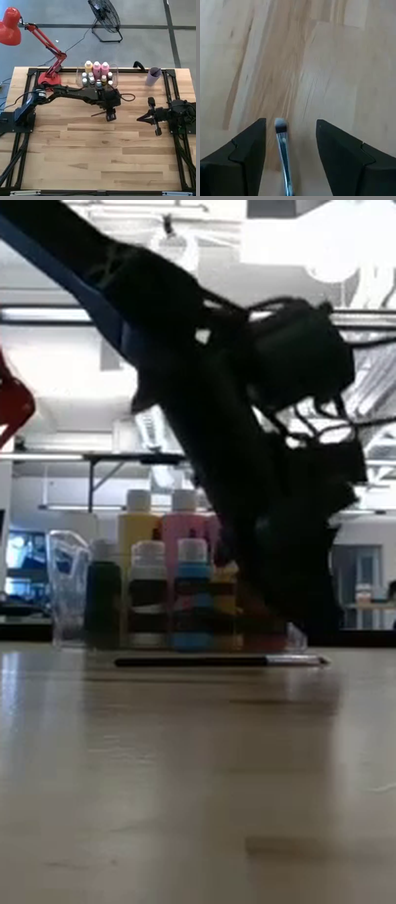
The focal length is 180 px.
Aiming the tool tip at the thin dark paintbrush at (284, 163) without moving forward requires 5 mm to the left and 28 mm down.
